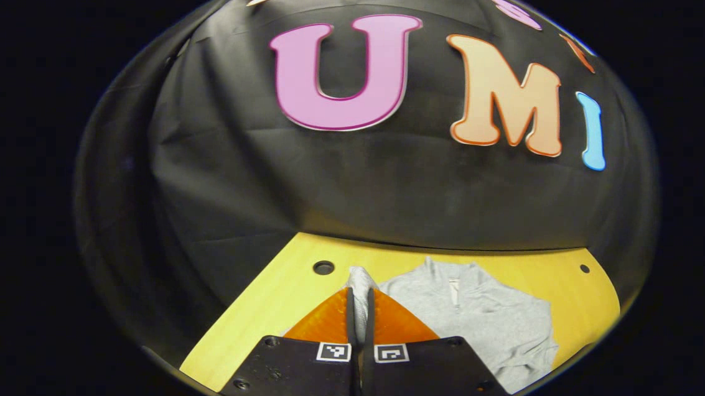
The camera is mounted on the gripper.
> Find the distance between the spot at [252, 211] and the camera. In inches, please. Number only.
19.5
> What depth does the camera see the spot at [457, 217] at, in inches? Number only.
17.1
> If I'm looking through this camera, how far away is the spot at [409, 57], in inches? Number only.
10.4
